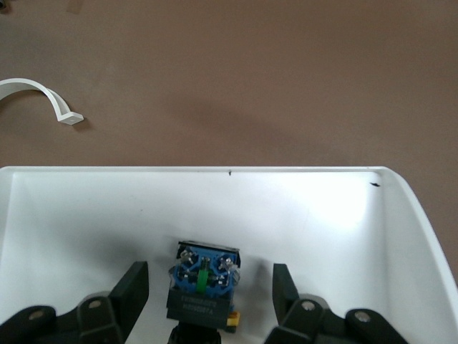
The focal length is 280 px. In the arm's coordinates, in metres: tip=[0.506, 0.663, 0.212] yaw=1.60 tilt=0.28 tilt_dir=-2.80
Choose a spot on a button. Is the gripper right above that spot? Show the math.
Button: pixel (209, 287)
Spot straight below the gripper: (212, 274)
Gap right in the picture ≈ 0.001 m
Gap up in the picture ≈ -0.004 m
Picture right, in the arm's axes = (cos(yaw), sin(yaw)) = (cos(1.60), sin(1.60)) = (-0.029, 1.000)
Picture up, in the arm's axes = (-sin(yaw), cos(yaw)) = (-1.000, -0.029)
Move = gap right * picture right + gap up * picture up = 0.001 * (-0.029, 1.000) + (-0.004) * (-1.000, -0.029) = (0.004, 0.001) m
Goal = tip + move = (0.506, 0.663) + (0.004, 0.001) = (0.510, 0.664) m
Length of the move = sqrt(0.004^2 + 0.001^2) = 0.004 m
Lined up (within 0.02 m)? 0.004 < 0.02, so yes
